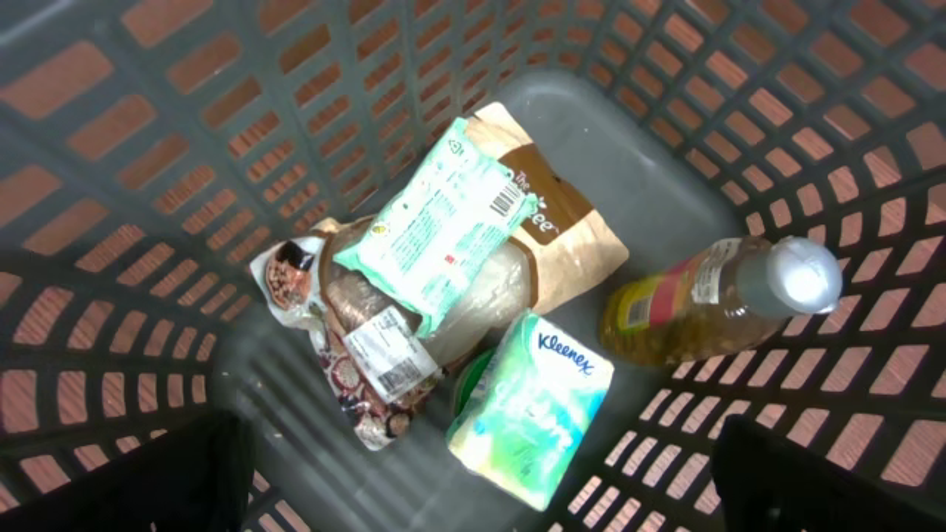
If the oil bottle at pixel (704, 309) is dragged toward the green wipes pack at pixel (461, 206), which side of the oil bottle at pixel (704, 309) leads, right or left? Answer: Left.
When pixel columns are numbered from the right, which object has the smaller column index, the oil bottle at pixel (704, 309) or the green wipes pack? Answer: The oil bottle.
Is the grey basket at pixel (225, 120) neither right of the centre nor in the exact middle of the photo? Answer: Yes.
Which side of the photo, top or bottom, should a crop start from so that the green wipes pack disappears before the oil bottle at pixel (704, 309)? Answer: Top.
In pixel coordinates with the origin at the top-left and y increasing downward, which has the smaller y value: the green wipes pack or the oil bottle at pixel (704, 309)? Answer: The green wipes pack.
